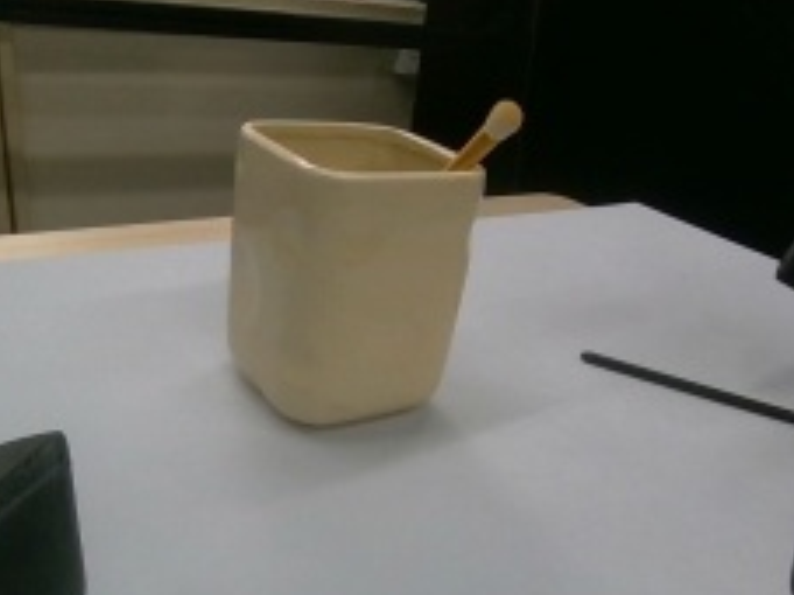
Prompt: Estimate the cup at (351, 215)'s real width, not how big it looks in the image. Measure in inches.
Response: 4 in.

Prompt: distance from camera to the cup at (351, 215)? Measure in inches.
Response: 11 in.

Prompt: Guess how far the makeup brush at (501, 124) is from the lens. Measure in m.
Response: 0.29 m.

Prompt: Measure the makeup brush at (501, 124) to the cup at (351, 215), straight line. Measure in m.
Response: 0.07 m.

